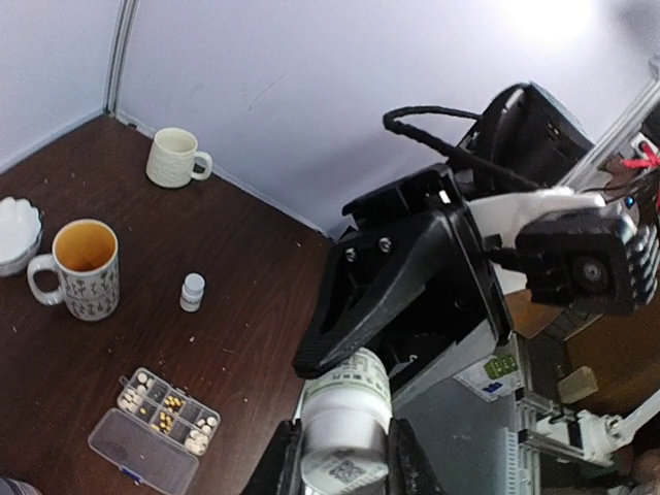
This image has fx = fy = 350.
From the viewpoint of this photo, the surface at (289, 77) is 625 millimetres away.
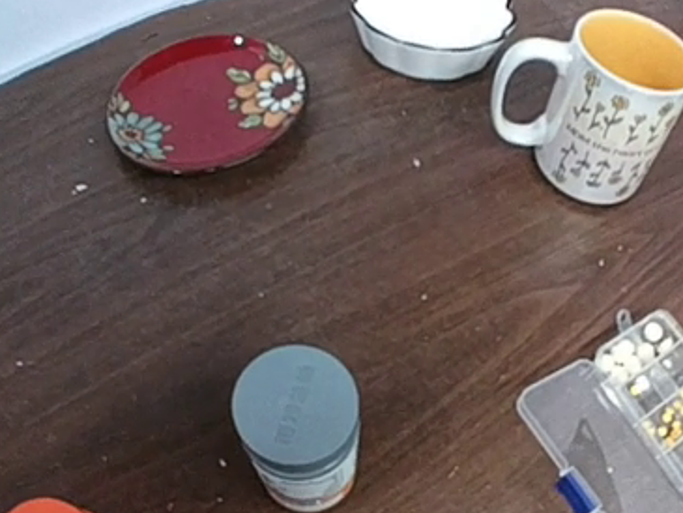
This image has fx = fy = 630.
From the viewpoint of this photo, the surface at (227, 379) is 366 millimetres away.
